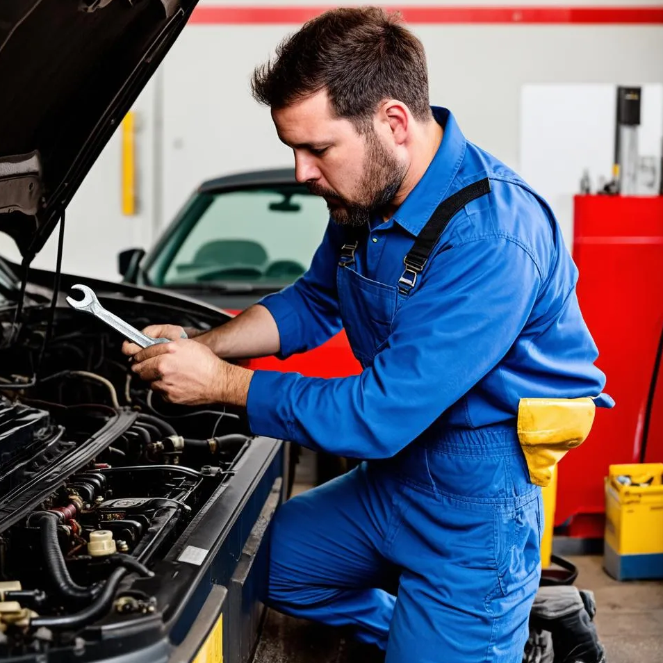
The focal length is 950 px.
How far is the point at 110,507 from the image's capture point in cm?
196

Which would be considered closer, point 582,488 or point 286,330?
point 286,330

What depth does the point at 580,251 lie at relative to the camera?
3.81 metres

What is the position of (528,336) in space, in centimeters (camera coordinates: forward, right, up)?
(204, 42, -1)

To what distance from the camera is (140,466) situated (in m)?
2.19

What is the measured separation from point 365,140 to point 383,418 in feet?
1.85

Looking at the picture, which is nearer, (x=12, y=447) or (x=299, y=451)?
(x=12, y=447)

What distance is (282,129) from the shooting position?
1.97 metres

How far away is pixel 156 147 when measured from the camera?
7.49 meters

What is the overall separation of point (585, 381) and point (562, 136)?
5635 millimetres

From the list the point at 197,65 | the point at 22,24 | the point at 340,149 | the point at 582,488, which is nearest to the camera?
the point at 22,24

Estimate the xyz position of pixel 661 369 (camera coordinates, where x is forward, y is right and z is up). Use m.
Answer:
(3.81, 1.32, -0.15)

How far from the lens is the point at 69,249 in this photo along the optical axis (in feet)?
25.1

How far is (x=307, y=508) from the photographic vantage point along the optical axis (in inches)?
95.4

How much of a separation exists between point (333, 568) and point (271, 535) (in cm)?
18

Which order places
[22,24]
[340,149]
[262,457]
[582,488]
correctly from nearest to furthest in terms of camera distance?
[22,24] → [340,149] → [262,457] → [582,488]

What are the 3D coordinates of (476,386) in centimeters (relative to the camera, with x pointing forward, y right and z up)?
(203, 31, -12)

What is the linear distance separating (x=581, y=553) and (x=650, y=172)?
166cm

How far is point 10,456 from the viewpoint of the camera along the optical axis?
81.1 inches

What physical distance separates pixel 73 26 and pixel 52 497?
936 mm

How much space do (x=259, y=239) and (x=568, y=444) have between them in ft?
7.77

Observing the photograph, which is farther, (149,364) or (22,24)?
(149,364)

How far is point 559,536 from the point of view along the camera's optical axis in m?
3.85
